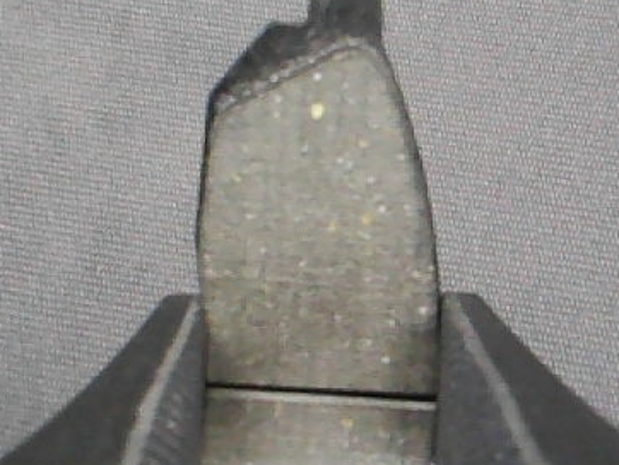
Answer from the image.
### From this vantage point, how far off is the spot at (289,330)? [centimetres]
12.2cm

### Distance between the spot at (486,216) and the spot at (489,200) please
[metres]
0.005m

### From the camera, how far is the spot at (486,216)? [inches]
11.2in

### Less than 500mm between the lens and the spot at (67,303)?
yes

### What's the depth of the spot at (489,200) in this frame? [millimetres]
286mm

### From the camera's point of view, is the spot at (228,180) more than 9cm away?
yes

